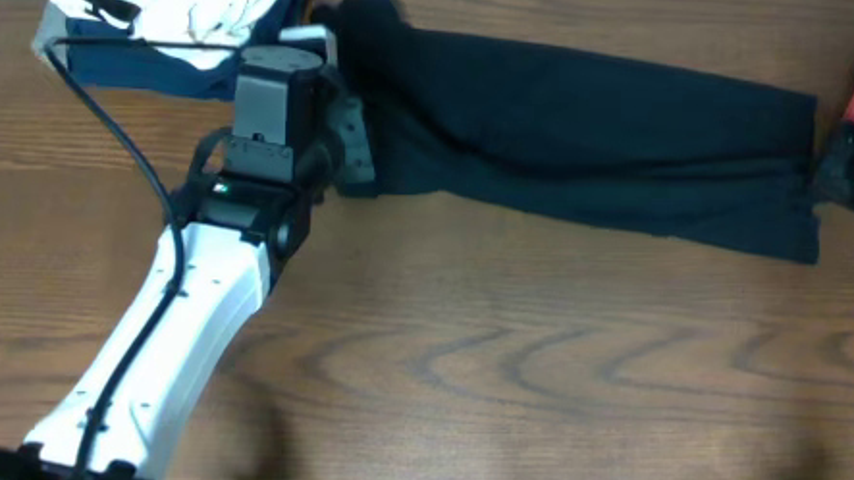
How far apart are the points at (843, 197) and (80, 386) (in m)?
0.639
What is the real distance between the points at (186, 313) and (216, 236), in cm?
6.3
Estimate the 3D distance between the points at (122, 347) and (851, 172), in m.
0.614
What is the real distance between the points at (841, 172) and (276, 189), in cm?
50.2
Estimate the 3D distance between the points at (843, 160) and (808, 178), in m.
0.033
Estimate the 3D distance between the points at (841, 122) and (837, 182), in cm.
5.3
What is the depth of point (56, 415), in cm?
44.0
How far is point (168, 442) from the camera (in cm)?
47.2
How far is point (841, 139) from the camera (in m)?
0.782
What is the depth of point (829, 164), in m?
0.783
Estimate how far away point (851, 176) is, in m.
0.774
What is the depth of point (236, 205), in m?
0.568
